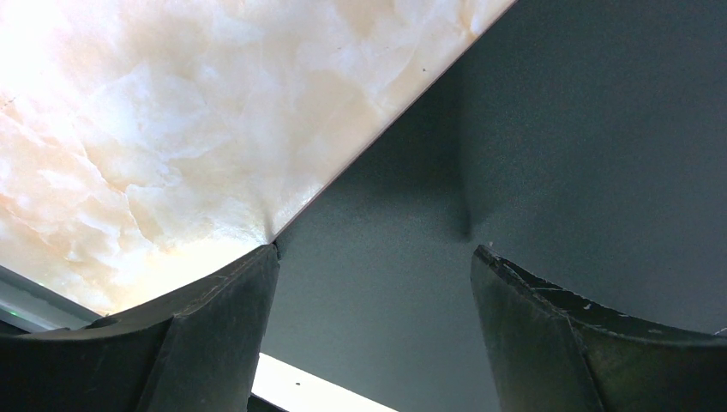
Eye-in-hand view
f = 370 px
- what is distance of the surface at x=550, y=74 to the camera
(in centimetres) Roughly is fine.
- About 12 centimetres from the camera.
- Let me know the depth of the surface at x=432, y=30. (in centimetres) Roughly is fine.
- Somewhere near 11 centimetres.
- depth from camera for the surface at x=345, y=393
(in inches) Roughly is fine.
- Roughly 9 inches.
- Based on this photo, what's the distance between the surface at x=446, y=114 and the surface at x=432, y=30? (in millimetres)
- Around 28 millimetres, point to point.
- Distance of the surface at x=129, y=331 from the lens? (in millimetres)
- Somewhere near 63 millimetres.
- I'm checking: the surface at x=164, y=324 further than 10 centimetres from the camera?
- No.
